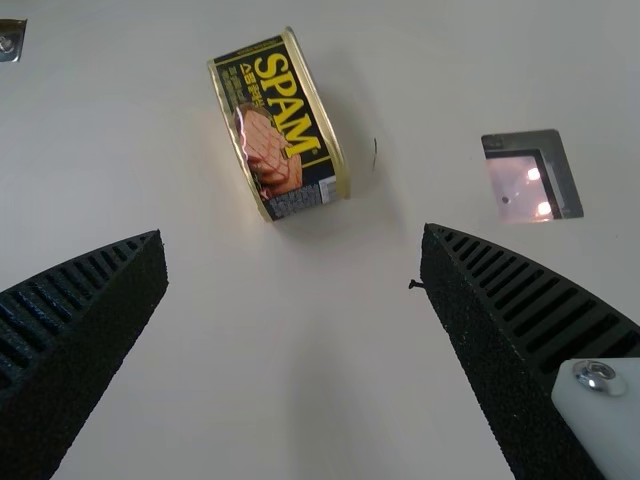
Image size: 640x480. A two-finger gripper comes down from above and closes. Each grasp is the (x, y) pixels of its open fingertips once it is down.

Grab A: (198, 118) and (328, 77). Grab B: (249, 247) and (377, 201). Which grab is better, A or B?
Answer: A

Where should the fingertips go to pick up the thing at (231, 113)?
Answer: [[218, 157], [338, 116]]

